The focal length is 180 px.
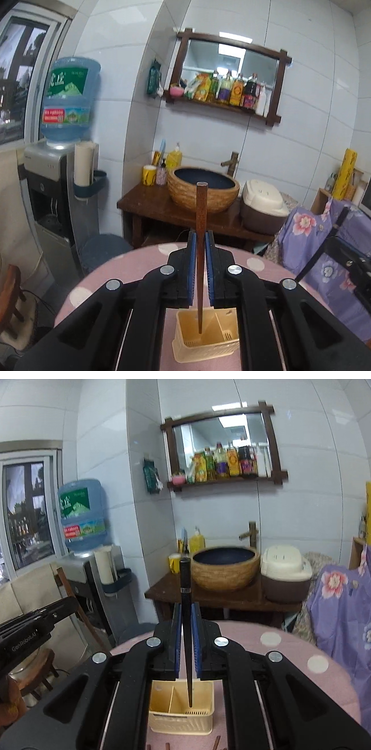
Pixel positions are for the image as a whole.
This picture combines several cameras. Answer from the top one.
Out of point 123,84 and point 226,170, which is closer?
point 123,84

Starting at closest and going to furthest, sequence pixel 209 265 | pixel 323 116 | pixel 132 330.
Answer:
pixel 132 330 → pixel 209 265 → pixel 323 116

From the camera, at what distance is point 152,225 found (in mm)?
1030

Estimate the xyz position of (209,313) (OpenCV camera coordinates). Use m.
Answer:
(0.037, 0.215, 0.235)

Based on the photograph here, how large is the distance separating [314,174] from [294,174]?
177 mm

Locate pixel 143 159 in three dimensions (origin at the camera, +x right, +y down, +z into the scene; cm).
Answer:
(-26.0, -16.1, 104.1)

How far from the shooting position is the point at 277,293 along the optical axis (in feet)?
0.200

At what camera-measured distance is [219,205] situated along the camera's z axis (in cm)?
80.0

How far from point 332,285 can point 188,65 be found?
1.596 meters

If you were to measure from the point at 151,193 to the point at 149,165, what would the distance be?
21.3 cm

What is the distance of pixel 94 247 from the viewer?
2.648 feet

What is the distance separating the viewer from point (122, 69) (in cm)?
65.6

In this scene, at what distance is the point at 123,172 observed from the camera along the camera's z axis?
82.6cm

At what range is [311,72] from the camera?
790 millimetres

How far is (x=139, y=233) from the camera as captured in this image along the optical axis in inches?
34.19

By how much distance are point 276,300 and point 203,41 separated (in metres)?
1.301

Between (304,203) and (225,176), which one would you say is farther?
(304,203)
